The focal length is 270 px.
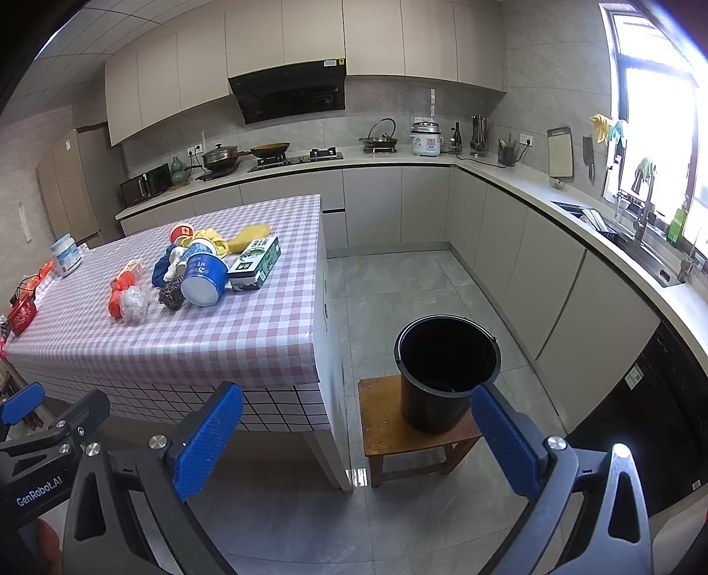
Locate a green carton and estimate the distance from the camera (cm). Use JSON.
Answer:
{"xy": [255, 263], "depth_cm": 42.4}

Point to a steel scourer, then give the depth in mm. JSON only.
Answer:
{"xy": [171, 295], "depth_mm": 387}

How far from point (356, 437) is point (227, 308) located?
2.966 feet

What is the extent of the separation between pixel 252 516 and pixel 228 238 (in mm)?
1022

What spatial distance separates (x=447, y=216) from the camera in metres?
2.080

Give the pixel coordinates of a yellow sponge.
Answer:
(250,235)

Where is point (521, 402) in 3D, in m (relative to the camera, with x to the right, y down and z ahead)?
(0.827, 0.491, 1.102)

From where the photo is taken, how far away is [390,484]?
885mm

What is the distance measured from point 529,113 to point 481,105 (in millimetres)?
702

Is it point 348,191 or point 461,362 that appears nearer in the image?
point 461,362

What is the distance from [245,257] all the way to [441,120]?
2444mm

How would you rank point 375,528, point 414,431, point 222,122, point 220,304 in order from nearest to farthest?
point 220,304 → point 414,431 → point 375,528 → point 222,122

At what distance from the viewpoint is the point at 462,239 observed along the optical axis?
1.941 m

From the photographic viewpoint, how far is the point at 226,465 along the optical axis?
94.1 cm

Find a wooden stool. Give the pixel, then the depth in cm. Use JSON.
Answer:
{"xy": [390, 425], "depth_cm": 68.7}

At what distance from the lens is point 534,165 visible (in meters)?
1.522

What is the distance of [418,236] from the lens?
7.189 ft

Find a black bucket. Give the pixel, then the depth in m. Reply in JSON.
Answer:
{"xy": [447, 372], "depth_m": 0.719}

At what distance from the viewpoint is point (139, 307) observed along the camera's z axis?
373 millimetres

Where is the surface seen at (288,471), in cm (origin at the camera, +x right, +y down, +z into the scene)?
(-27.9, 69.5, 94.4)

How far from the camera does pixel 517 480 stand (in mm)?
63

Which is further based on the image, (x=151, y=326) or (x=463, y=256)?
(x=463, y=256)

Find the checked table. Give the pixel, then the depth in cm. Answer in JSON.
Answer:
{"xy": [213, 336], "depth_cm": 34.5}
